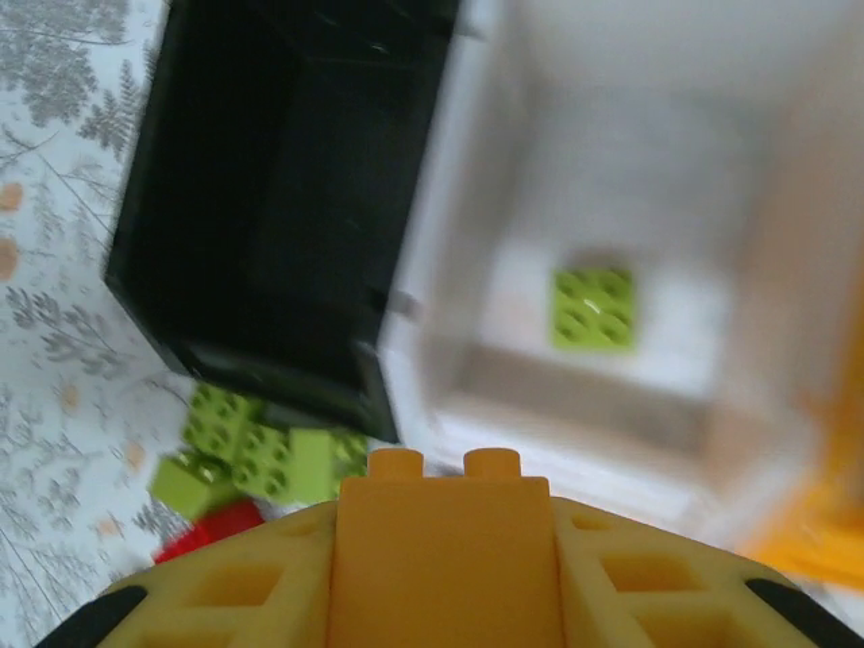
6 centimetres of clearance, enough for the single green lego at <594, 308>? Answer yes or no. Yes
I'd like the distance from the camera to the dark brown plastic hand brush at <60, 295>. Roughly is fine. I don't see the dark brown plastic hand brush anywhere in the frame.
